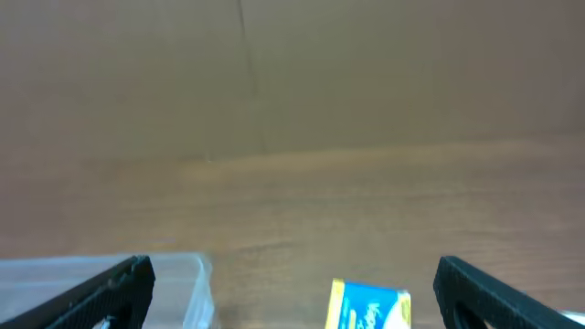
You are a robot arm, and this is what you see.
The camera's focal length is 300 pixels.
Operator: In its own camera frame, must the tool tip rise or drop to point straight at the container at pixel (35,279)?
Robot: Down, in its own frame.
Operator: Approach-axis distance from fingertips to the container at pixel (35,279), please. I need it in cm.
Robot: Roughly 17.9 cm ahead of the tips.
Operator: Relative to the gripper, how far over to the left or right is the container at pixel (35,279), in cm?
Robot: Probably 29.5 cm left.
